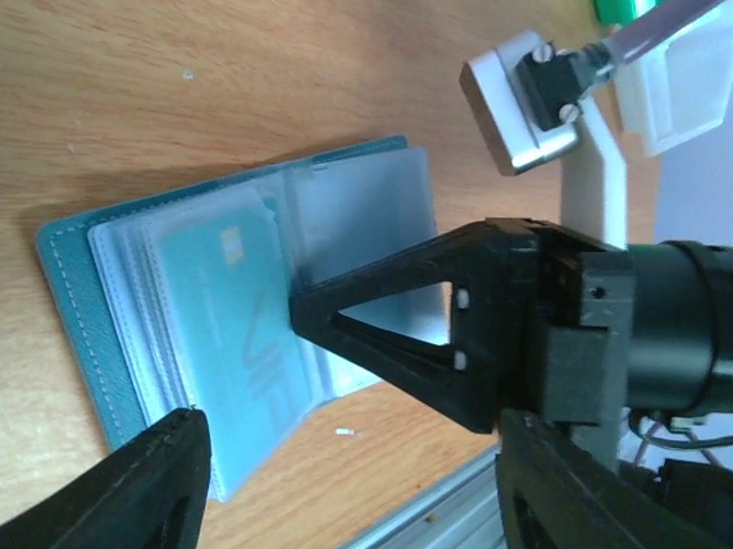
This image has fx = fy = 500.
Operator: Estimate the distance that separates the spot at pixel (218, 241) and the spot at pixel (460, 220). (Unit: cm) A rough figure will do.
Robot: Close to 17 centimeters.
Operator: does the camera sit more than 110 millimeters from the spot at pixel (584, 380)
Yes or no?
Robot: yes
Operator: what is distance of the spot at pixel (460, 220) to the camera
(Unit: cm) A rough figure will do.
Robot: 29 centimeters or so.
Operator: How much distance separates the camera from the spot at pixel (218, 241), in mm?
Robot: Approximately 156 millimeters.
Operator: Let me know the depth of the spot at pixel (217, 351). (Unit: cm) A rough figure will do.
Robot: I'd estimate 16 centimeters.
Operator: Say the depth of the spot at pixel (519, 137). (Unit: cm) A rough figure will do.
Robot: Roughly 16 centimeters from the viewpoint.
